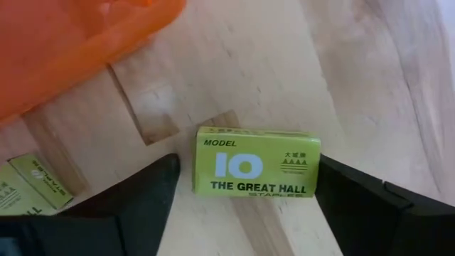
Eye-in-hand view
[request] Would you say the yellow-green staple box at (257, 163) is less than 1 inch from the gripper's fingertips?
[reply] yes
